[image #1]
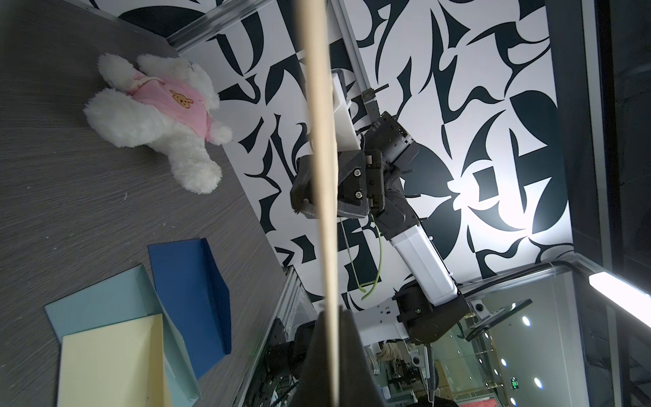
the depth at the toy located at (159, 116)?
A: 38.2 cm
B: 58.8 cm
A
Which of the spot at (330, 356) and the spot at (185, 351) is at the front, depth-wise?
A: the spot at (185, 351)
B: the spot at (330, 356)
B
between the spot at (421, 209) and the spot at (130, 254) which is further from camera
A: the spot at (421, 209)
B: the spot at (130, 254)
A
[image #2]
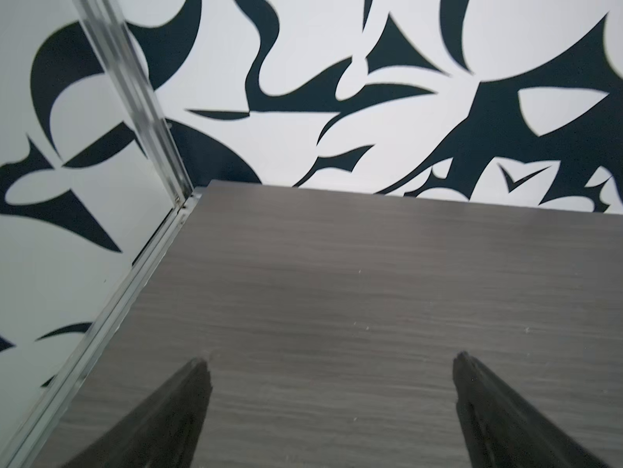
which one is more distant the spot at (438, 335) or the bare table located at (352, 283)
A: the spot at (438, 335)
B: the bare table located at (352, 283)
B
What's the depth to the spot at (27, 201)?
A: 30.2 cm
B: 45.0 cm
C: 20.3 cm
A
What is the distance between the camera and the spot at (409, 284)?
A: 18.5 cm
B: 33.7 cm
B
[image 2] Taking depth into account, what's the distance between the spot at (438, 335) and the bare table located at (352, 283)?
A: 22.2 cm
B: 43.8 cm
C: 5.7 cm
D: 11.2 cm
D
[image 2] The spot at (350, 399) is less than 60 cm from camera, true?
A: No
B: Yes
B
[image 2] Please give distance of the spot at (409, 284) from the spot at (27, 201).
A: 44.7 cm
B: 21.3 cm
A
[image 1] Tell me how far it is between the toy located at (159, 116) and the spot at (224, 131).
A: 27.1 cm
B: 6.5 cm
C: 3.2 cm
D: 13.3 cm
D
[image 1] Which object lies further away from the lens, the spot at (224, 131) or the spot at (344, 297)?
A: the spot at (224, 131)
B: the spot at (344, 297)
B
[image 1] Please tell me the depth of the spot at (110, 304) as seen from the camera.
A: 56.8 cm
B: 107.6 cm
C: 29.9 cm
C
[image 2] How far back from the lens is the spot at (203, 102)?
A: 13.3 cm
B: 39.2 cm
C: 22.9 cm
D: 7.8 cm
B
